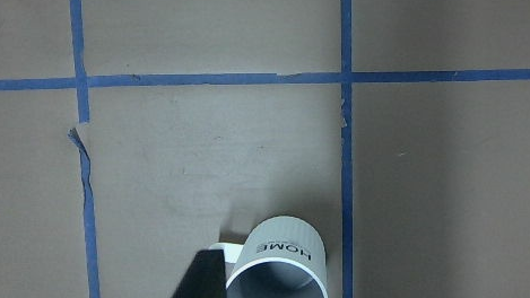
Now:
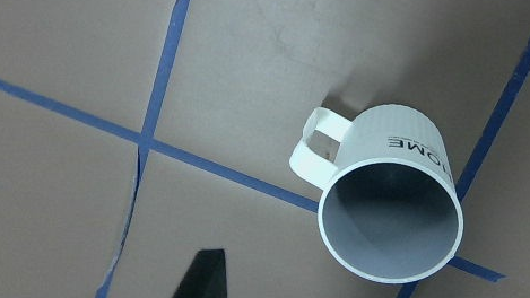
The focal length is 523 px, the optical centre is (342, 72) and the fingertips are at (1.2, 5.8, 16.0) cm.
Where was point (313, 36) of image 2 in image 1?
[192, 193]
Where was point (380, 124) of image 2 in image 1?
[256, 238]
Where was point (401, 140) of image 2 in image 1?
[266, 244]
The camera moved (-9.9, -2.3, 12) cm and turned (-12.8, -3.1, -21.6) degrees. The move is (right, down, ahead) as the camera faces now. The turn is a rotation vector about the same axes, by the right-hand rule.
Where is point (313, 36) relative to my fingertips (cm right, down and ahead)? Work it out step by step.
Same point in image 1: (192, 193)
Lens distortion: small
Corrected for the turn = (192, 193) rotated by (12.8, 3.1, 21.6) degrees = (212, 20)
Parallax in x = 212 − 313 = -101 px
Pixels from centre = 212 − 342 = -130 px
Depth = (focal length × move right − pixels from centre × move ahead) ÷ parallax = (523 × (-9.9) − (-130) × 12) ÷ (-101) = (-5177.7 − (-1560)) ÷ (-101) = -3617.7 ÷ (-101) = 35.8 cm
Right of the camera = (x − centre x) × depth ÷ focal length = (313 − 342) × 35.8 ÷ 523 = -2.0 cm
Down from the camera = (y − centre y) × depth ÷ focal length = (36 − 72) × 35.8 ÷ 523 = -2.5 cm
Offset = (right, down, depth) − fingertips = (-2.0, -2.5, 35.8) − (1.2, 5.8, 16.0) = (-3.2, -8.3, 19.8) cm
Would closing now pinch that exact spot? no
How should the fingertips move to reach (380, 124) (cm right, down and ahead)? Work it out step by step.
Same point in image 1: (256, 238)
Lens distortion: small
Corrected for the turn = (256, 238) rotated by (12.8, 3.1, 21.6) degrees = (256, 82)
Parallax in x = 256 − 380 = -124 px
Pixels from centre = 256 − 342 = -86 px
Depth = (focal length × move right − pixels from centre × move ahead) ÷ parallax = (523 × (-9.9) − (-86) × 12) ÷ (-124) = (-5177.7 − (-1032)) ÷ (-124) = -4145.7 ÷ (-124) = 33.4 cm
Right of the camera = (x − centre x) × depth ÷ focal length = (380 − 342) × 33.4 ÷ 523 = 2.4 cm
Down from the camera = (y − centre y) × depth ÷ focal length = (124 − 72) × 33.4 ÷ 523 = 3.3 cm
Offset = (right, down, depth) − fingertips = (2.4, 3.3, 33.4) − (1.2, 5.8, 16.0) = (1.2, -2.5, 17.4) cm
Would closing now pinch that exact spot? no
